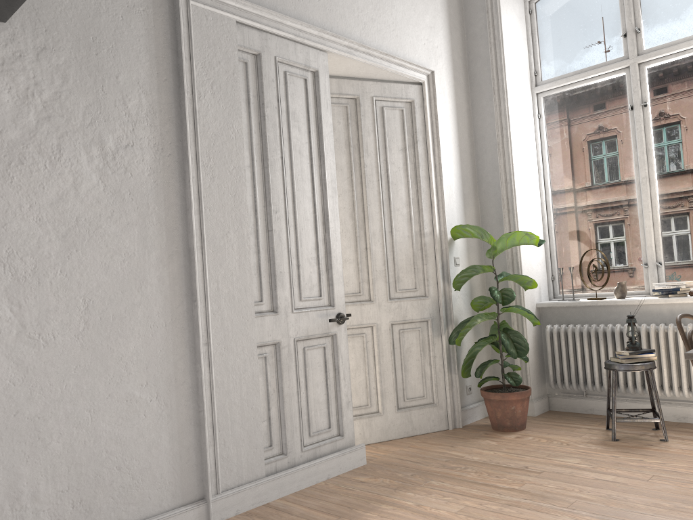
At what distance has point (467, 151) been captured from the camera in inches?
209

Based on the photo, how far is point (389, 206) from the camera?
4743 millimetres

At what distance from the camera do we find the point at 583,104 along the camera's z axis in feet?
17.2

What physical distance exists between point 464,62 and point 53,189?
3884mm

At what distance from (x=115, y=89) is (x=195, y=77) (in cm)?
50

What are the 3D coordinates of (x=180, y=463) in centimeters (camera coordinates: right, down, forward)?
(-85, 101, 307)

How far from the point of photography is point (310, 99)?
402 cm

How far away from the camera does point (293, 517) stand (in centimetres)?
317

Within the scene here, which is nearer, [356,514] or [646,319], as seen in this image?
[356,514]

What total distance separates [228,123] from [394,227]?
1749mm

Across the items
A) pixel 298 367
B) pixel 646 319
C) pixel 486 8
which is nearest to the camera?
pixel 298 367

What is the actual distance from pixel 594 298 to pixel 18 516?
4.30 m

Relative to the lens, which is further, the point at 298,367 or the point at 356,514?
the point at 298,367

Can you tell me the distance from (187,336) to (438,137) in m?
2.78

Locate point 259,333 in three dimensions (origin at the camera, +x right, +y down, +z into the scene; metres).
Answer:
(-0.51, 0.40, 3.52)

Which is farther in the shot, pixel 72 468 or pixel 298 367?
pixel 298 367

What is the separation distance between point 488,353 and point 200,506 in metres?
3.03

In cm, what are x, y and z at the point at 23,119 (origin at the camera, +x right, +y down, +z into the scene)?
(-143, -64, 265)

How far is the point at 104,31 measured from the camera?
2.96 meters

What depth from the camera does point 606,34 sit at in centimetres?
509

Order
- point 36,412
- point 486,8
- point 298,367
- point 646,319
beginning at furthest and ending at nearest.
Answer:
1. point 486,8
2. point 646,319
3. point 298,367
4. point 36,412

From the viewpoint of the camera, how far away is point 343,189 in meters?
4.60

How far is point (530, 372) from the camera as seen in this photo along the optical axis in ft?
16.7
